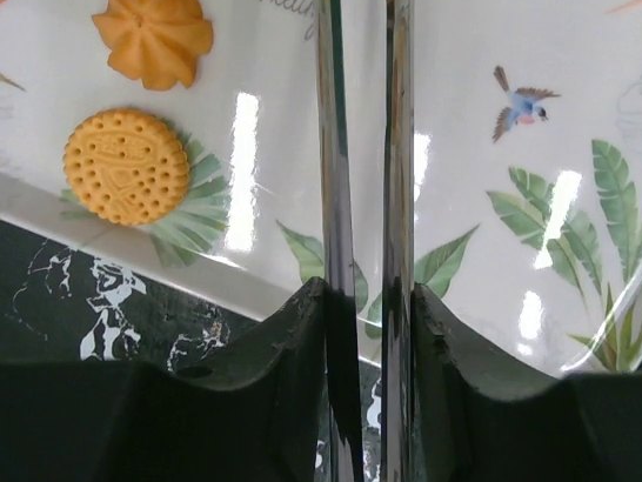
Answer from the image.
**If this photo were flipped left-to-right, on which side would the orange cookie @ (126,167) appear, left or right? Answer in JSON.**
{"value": "right"}

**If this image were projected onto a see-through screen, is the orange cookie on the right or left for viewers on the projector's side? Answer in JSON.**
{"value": "left"}

